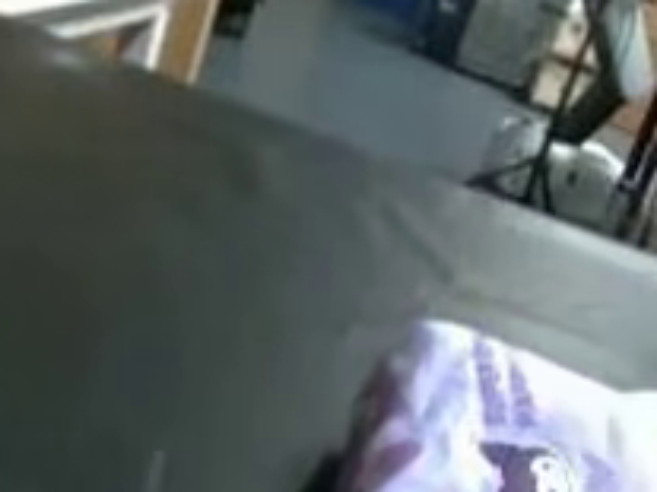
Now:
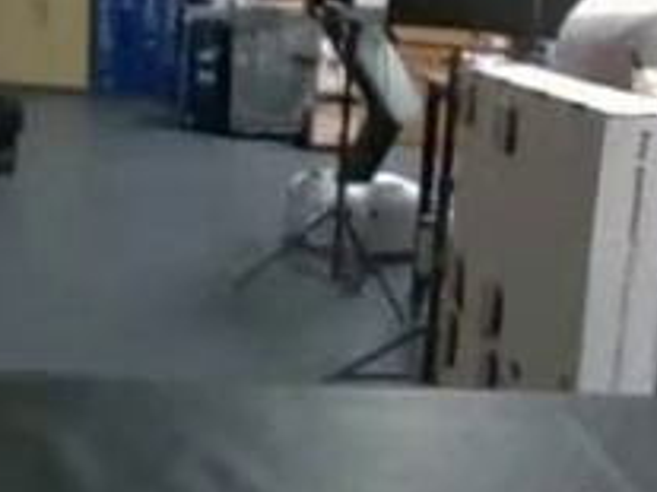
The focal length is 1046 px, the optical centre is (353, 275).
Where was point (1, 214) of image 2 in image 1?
[221, 71]
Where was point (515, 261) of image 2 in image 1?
out of view
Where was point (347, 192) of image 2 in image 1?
[552, 148]
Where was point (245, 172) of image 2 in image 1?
[458, 105]
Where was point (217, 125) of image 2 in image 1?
[444, 54]
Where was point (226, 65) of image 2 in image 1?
out of view
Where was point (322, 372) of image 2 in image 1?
hidden
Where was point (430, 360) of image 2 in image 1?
hidden
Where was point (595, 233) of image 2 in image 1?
out of view
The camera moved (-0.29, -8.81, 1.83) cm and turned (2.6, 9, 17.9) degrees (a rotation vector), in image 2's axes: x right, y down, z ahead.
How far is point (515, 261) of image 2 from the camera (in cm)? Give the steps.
Match in image 1: out of view, so can't triangulate
Estimated depth ≈ 163.3 cm
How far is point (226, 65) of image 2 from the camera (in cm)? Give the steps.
Match in image 1: out of view, so can't triangulate
Estimated depth ≈ 650.9 cm
